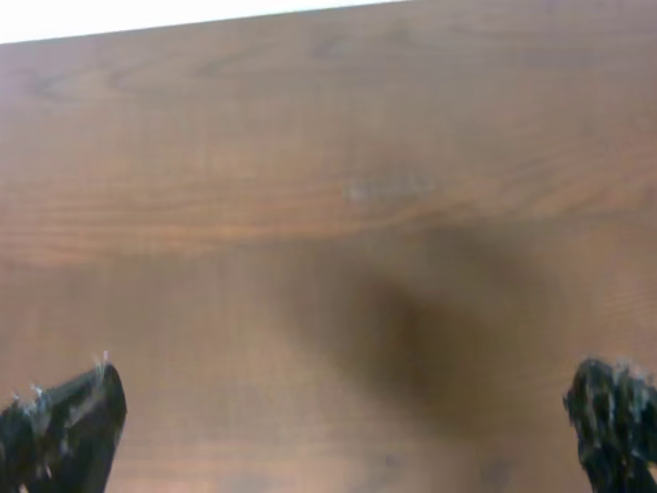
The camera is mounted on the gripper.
Query: How far from the spot at (112,43) is the spot at (18,360)? In centimeters, please. Tell me briefly.
Result: About 40.4 cm apart.
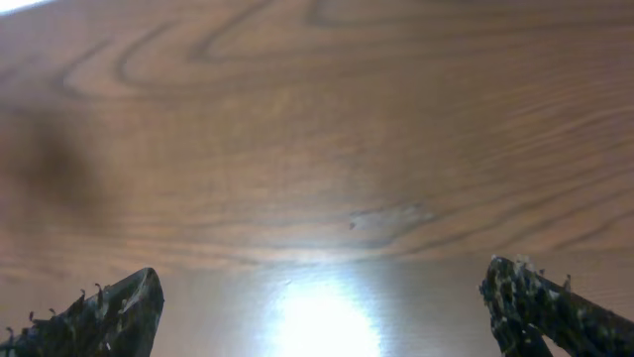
Query: How far from the spot at (238,309) is the spot at (606,103)? In centimeters, please. Tell me briefly.
Result: About 41.6 cm apart.
